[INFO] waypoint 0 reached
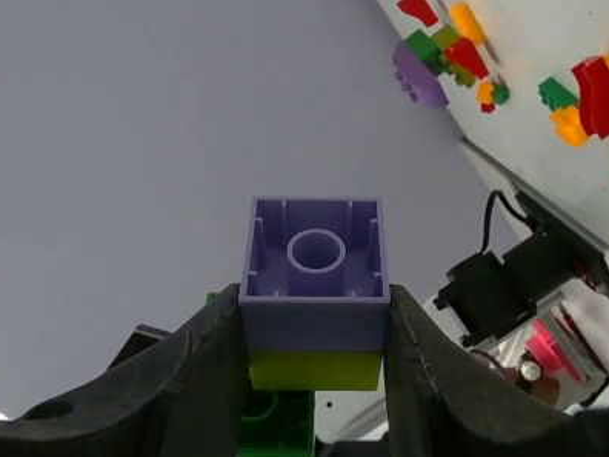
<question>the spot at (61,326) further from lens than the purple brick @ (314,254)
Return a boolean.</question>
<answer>True</answer>
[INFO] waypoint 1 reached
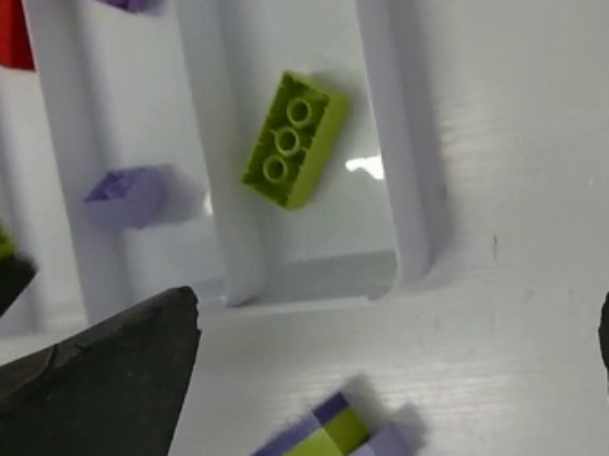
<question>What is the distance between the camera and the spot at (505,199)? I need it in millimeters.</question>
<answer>333 millimetres.</answer>
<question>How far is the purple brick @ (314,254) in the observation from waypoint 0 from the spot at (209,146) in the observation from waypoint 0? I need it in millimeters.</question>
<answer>748 millimetres.</answer>
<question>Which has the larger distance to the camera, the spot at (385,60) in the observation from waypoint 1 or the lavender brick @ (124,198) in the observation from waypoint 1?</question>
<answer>The lavender brick @ (124,198) in the observation from waypoint 1.</answer>
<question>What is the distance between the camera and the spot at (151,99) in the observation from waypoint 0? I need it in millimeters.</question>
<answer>840 millimetres.</answer>
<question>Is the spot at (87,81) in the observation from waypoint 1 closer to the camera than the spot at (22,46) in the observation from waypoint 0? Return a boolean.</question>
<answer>True</answer>
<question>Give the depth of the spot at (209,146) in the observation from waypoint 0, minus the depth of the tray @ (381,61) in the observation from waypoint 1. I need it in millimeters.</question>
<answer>532 millimetres.</answer>
